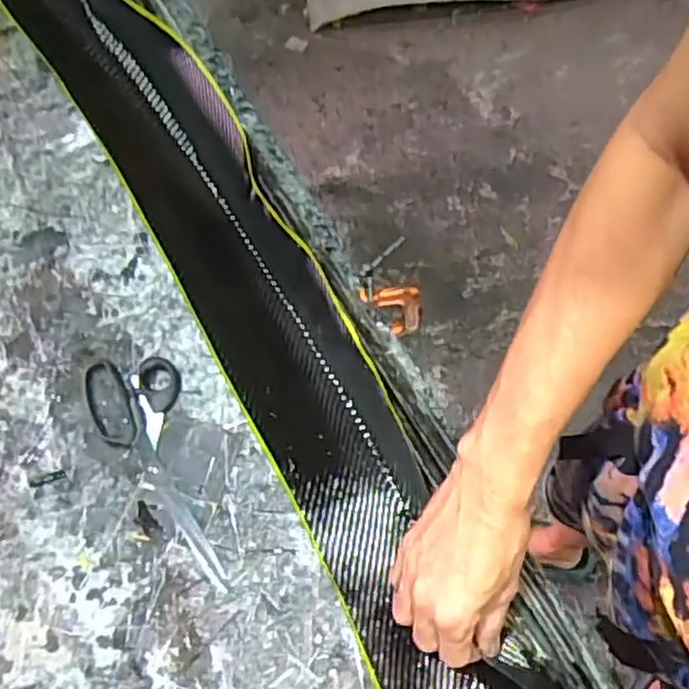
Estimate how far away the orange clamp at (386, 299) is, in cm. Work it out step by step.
Opposite edges: (359, 298), (421, 298)
Real size parallel to the image plane ≈ 6.1 cm
Apparent size = 421 - 359 = 62 px
Focal length ≈ 680 px
Depth = focal length · real size / apparent size = 680 · 6.1 / 62 = 66.9 cm
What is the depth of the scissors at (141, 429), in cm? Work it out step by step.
Opposite edges: (164, 358), (218, 590)
Real size parallel to the image plane ≈ 21.2 cm
Apparent size = √((218 - 164)² + (590 - 358)²) = 238 px
Depth = focal length · real size / apparent size = 680 · 21.2 / 238 = 60.6 cm
